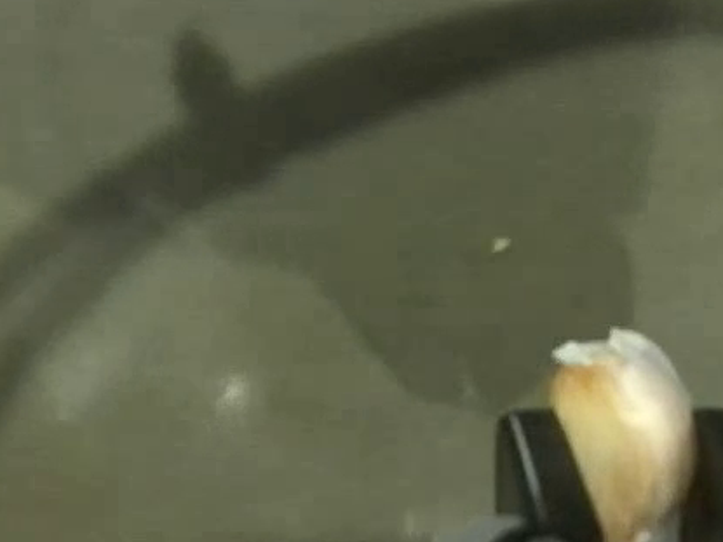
Input: Along the viewing direction, how far away is the spot at pixel (530, 494)?
Output: Roughly 5.6 inches.
Input: In the actual world, the spot at pixel (190, 494) is how far from the spot at pixel (351, 93)?
Output: I get 2.6 inches.
Input: Tell me how far it is between the spot at pixel (148, 328) and the spot at pixel (277, 413).
Output: approx 0.9 inches
Input: Give the depth of the spot at pixel (270, 497) relative to the camera.
Output: Looks like 7.6 inches.
